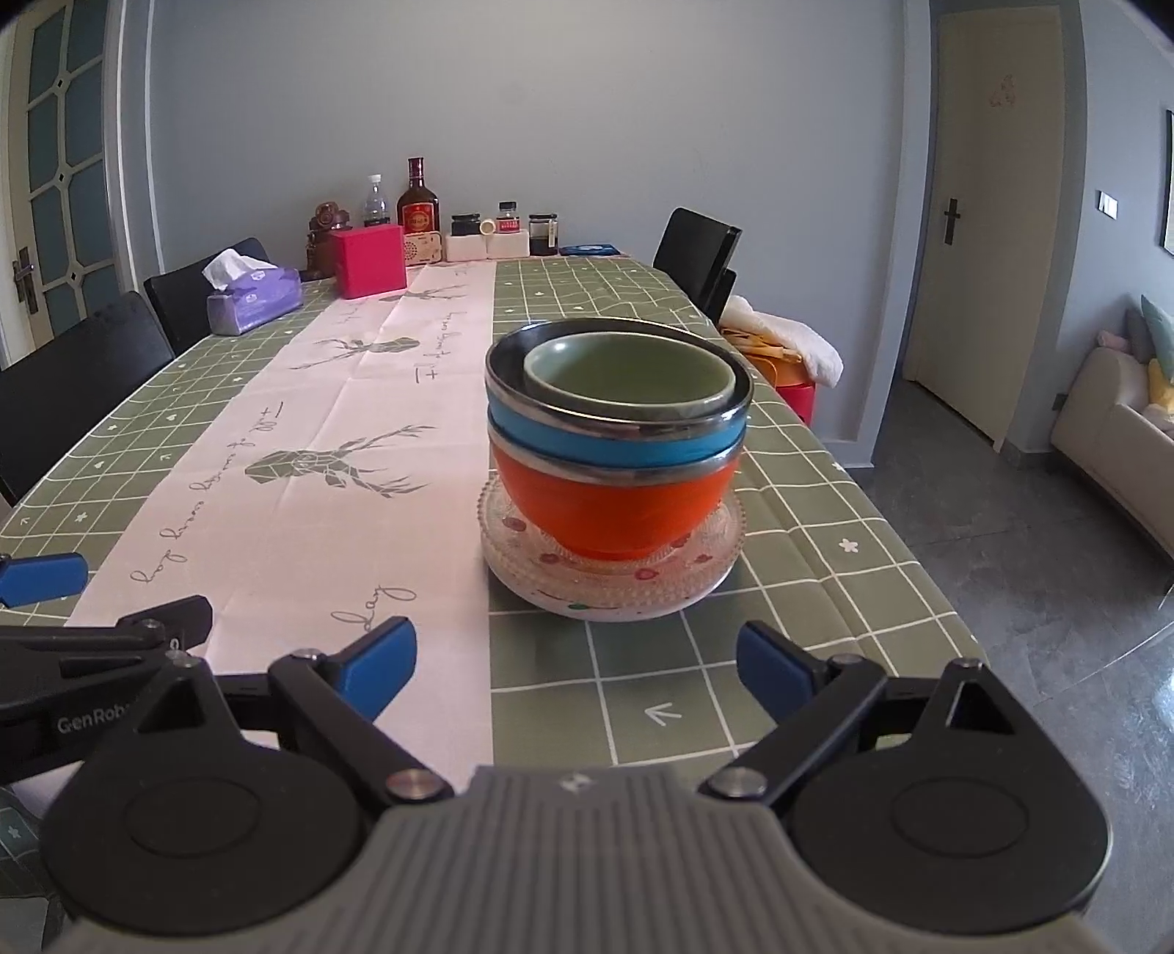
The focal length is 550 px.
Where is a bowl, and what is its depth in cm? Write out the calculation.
Pixel: (601, 511)
Opposite edges: (505, 486), (718, 504)
Apparent size = sqrt((718 - 505)^2 + (504 - 486)^2) = 214 px
Real size ≈ 10.2 cm
Distance from the camera = focal length * real size / apparent size = 550 * 10.2 / 214 = 26.2 cm
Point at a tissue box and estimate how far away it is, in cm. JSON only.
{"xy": [258, 296], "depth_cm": 76.1}
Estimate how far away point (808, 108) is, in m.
1.09
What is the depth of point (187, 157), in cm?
95.6
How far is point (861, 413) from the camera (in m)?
1.61
